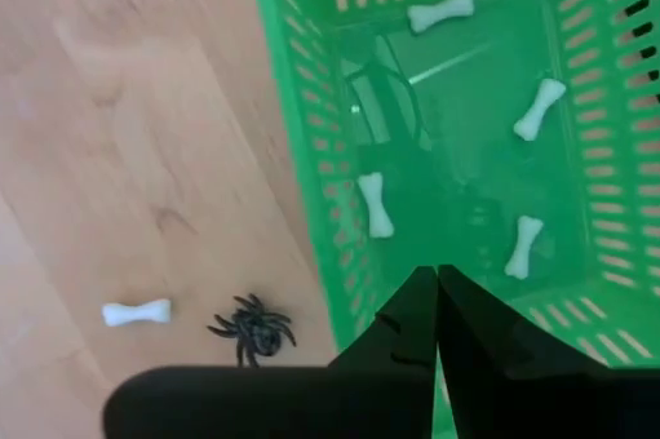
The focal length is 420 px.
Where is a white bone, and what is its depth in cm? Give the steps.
Pixel: (457, 5)
Edges: (410, 21), (473, 0)
Apparent size = sqrt((473 - 410)^2 + (21 - 0)^2) = 66 px
Actual size: about 2.7 cm
Distance from the camera = focal length * actual size / apparent size = 420 * 2.7 / 66 = 17.2 cm
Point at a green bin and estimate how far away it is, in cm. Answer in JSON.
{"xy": [406, 102], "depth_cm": 17.5}
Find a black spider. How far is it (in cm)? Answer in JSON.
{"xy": [256, 326], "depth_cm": 17.7}
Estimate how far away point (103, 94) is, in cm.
17.1
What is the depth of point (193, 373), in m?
0.035
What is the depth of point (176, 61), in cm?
17.2
